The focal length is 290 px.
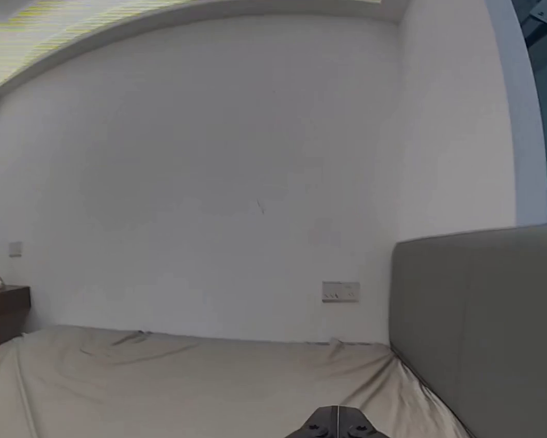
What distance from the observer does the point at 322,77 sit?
1.488 meters

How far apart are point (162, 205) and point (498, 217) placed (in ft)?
4.754

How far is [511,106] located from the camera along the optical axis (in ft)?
1.744

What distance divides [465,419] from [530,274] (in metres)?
0.399

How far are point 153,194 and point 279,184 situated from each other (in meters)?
0.667

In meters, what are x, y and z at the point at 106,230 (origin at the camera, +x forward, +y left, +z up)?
(1.523, 0.948, -0.015)

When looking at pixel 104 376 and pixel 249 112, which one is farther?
pixel 249 112

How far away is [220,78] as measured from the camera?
1553 millimetres

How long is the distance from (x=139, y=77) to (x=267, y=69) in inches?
31.07

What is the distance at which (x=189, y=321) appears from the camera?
1411 mm

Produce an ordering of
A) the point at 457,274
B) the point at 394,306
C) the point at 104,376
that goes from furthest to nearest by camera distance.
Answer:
the point at 394,306 > the point at 104,376 > the point at 457,274

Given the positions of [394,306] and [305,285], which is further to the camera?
[305,285]

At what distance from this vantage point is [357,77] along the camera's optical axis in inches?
57.82

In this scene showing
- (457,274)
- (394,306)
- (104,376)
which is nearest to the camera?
(457,274)

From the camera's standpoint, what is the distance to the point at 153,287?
57.19 inches

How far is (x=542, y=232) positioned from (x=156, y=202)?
1564 mm

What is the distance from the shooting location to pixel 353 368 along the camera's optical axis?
0.962 m

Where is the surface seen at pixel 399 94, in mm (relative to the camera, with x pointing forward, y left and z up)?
(1433, -632, 708)

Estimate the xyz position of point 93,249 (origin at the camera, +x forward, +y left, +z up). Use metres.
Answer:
(1.523, 1.048, -0.114)

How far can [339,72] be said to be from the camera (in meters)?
1.484

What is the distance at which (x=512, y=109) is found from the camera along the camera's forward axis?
0.530 metres

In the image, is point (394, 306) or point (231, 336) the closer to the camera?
point (394, 306)

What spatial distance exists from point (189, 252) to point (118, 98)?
1.087 m
